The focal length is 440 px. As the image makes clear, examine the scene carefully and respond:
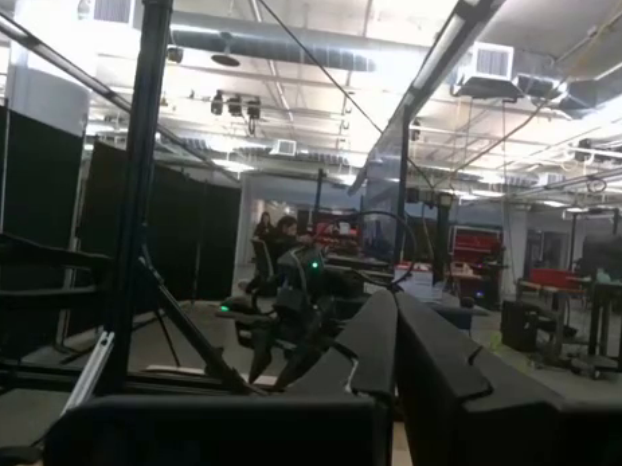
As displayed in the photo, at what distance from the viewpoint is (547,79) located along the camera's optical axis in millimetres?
3755

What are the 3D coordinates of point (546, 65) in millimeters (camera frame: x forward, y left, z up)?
(3742, -2120, 1517)

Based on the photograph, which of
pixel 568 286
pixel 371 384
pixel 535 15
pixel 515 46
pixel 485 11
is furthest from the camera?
pixel 568 286

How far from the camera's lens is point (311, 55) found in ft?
12.078

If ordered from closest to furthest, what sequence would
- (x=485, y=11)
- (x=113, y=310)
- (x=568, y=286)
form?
(x=113, y=310) → (x=485, y=11) → (x=568, y=286)

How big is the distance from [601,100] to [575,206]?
1.239 m

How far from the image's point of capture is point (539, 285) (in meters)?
4.595

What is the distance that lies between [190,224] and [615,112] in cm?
438.2

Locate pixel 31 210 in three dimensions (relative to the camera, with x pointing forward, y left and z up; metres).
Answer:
(2.879, 1.727, 0.142)

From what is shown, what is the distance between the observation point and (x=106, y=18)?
353.0 cm

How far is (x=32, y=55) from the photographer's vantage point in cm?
353.8

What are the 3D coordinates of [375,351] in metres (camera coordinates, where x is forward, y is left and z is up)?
(0.072, -0.011, -0.020)

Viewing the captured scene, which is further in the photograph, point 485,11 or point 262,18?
point 262,18

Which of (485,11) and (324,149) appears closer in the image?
(485,11)

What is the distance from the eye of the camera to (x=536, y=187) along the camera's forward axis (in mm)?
4690

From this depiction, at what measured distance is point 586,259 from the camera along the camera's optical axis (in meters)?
4.427

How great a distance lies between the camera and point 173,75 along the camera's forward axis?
15.262ft

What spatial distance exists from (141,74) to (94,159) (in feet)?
9.482

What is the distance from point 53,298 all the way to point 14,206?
93.22 inches

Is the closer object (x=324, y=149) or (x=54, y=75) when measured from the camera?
(x=54, y=75)

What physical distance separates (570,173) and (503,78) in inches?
65.97

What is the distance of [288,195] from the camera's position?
199.20 inches

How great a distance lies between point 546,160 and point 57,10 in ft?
15.635
